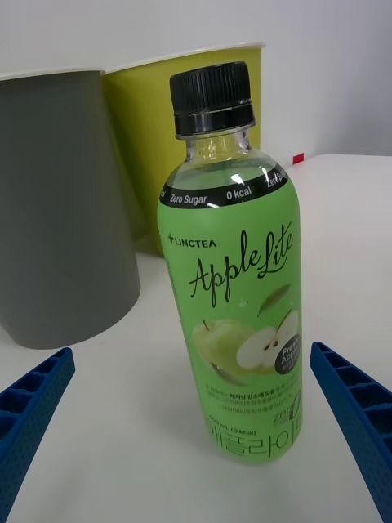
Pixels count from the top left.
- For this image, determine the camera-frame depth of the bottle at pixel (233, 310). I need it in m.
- 0.135 meters
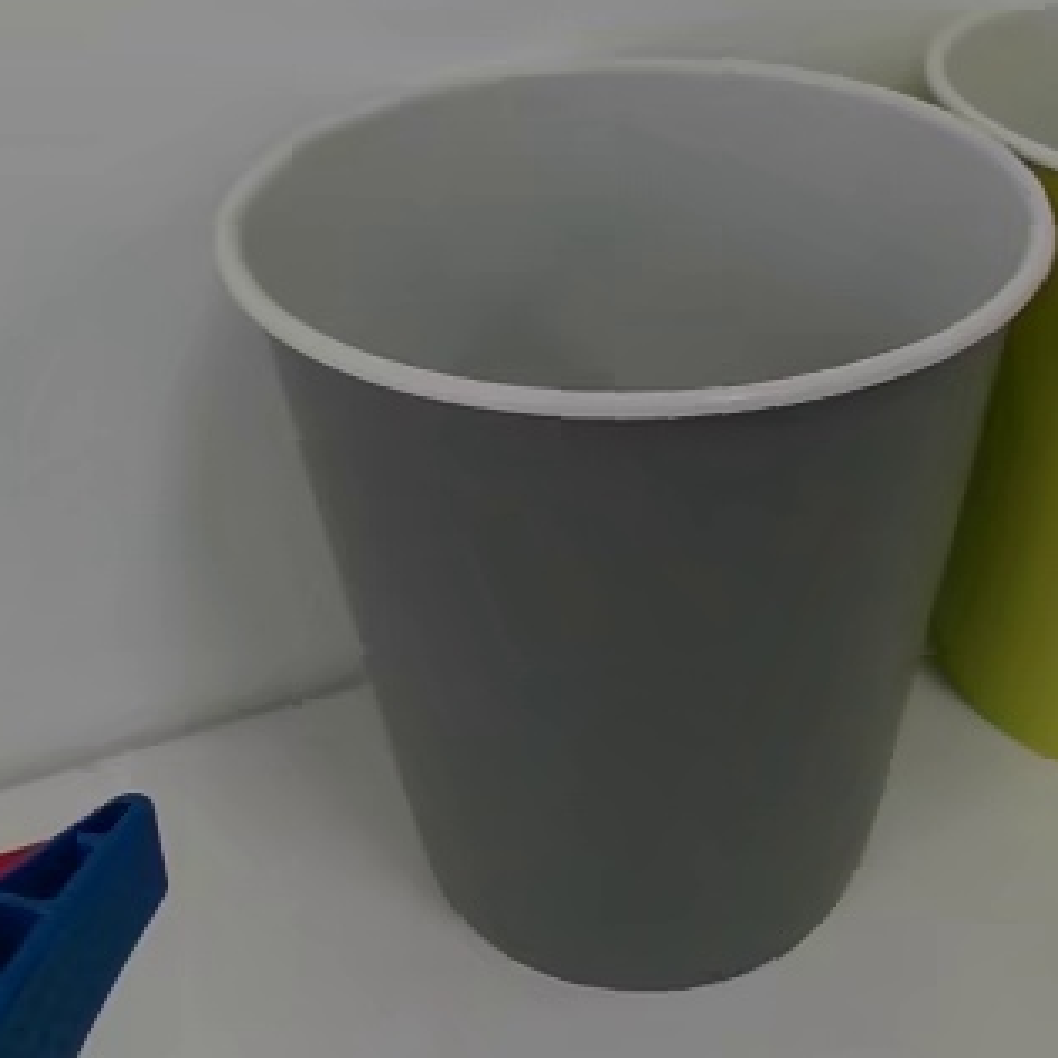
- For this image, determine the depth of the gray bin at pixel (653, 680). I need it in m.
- 0.315 meters
